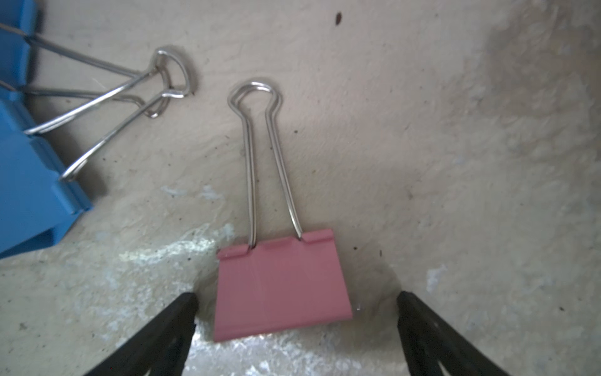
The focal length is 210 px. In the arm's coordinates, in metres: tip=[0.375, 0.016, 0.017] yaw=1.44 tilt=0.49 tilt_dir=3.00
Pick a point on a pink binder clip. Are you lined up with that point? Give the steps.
Pink binder clip: pixel (279, 286)
Going straight down, the gripper lands at: (298, 306)
Gap right in the image ≈ -0.008 m
Gap up in the image ≈ 0.013 m
Image right, in the arm's axes = (cos(yaw), sin(yaw)) = (cos(1.44), sin(1.44)) = (0.130, 0.991)
Image up, in the arm's axes = (-sin(yaw), cos(yaw)) = (-0.991, 0.130)
Move = gap right · image right + gap up · image up = -0.008 · (0.130, 0.991) + 0.013 · (-0.991, 0.130) = (-0.014, -0.006) m
Goal = tip + move = (0.375, 0.016) + (-0.014, -0.006) = (0.361, 0.010) m
Distance to move = √((-0.014)² + (-0.006)²) = 0.015 m
Lined up (within 0.02 m)? 0.015 < 0.02, so yes
